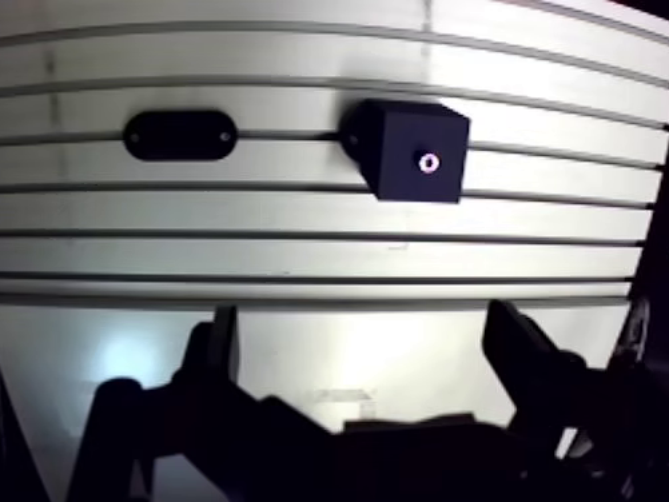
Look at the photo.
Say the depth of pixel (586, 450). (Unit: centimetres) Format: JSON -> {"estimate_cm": 70.7}
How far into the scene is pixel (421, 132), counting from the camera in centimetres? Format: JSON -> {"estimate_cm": 40.4}
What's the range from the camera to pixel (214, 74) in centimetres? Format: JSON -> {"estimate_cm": 42.7}
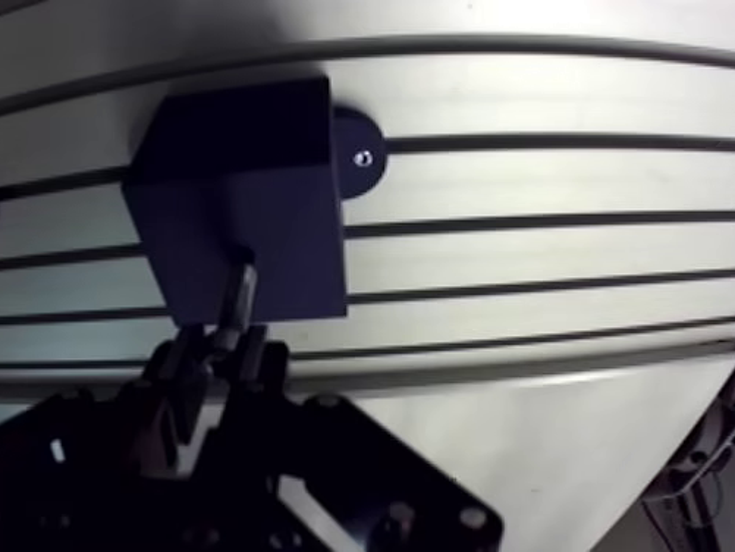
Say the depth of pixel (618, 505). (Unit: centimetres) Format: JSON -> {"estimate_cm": 55.4}
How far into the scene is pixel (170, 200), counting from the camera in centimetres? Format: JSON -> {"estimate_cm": 18.5}
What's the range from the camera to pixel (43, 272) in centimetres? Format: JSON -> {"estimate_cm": 29.8}
